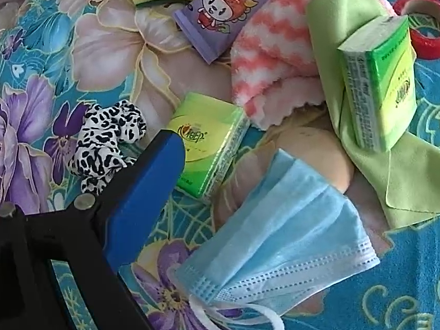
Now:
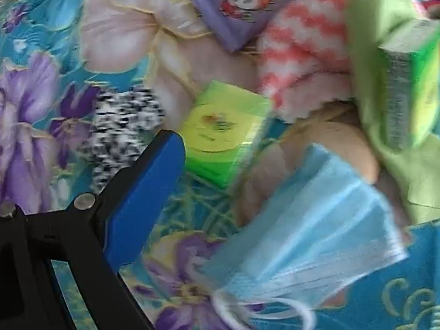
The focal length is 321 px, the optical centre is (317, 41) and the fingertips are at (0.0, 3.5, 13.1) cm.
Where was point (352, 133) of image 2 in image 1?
[325, 138]
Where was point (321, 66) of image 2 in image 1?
[292, 71]
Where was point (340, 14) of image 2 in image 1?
[303, 18]
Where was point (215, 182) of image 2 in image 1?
[189, 191]
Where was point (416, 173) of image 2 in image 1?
[392, 176]
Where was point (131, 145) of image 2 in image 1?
[112, 158]
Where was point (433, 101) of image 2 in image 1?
[406, 100]
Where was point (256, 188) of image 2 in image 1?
[233, 196]
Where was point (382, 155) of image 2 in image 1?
[355, 158]
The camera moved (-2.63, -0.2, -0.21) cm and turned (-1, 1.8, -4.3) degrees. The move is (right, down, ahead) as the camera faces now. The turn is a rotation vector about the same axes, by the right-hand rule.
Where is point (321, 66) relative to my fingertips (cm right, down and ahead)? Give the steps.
Match in image 1: (292, 71)
Lens distortion: small
With the camera's turn undone = (292, 71) rotated by (1, -1.8, 4.3) degrees = (280, 63)
Parallax in x = 280 - 321 = -41 px
Pixels from centre = 280 - 317 = -37 px
Depth = (focal length * move right - pixels from centre * move ahead) / parallax = (321 * (-2.63) - (-37) * (-0.21)) / (-41) = (-844.23 - 7.77) / (-41) = -852 / (-41) = 20.8 cm
Right of the camera = (x - centre x) * depth / focal length = (321 - 317) * 20.8 / 321 = 0.3 cm
Down from the camera = (y - centre y) * depth / focal length = (66 - 41) * 20.8 / 321 = 1.6 cm
Offset = (right, down, depth) - fingertips = (0.3, 1.6, 20.8) - (0.0, 3.5, 13.1) = (0.3, -1.9, 7.7) cm
Between the fingers? no
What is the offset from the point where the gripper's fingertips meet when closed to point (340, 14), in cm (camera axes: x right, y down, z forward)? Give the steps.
Match in image 1: (303, 18)
Lens distortion: small
With the camera's turn undone = (303, 18) rotated by (1, -1.8, 4.3) degrees = (295, 11)
Parallax in x = 295 - 340 = -45 px
Pixels from centre = 295 - 317 = -22 px
Depth = (focal length * move right - pixels from centre * move ahead) / parallax = (321 * (-2.63) - (-22) * (-0.21)) / (-45) = (-844.23 - 4.62) / (-45) = -848.85 / (-45) = 18.9 cm
Right of the camera = (x - centre x) * depth / focal length = (340 - 317) * 18.9 / 321 = 1.4 cm
Down from the camera = (y - centre y) * depth / focal length = (14 - 41) * 18.9 / 321 = -1.6 cm
Offset = (right, down, depth) - fingertips = (1.4, -1.6, 18.9) - (0.0, 3.5, 13.1) = (1.4, -5.1, 5.8) cm
Between the fingers? no
